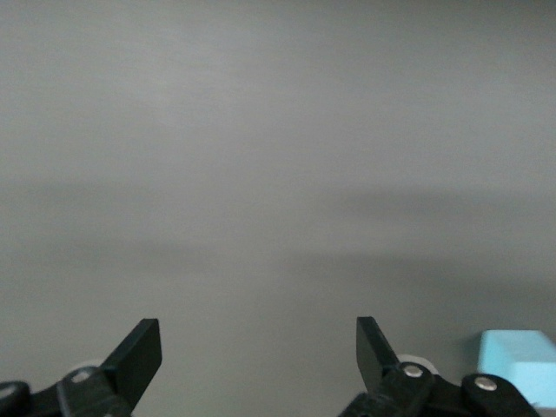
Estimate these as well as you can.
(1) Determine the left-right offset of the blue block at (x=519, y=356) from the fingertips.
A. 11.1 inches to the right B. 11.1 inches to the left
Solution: A
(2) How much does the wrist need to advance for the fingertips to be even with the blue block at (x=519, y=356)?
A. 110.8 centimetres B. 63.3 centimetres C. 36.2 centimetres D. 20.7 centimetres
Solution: D
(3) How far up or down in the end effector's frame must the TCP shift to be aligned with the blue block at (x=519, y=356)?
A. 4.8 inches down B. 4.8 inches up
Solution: A
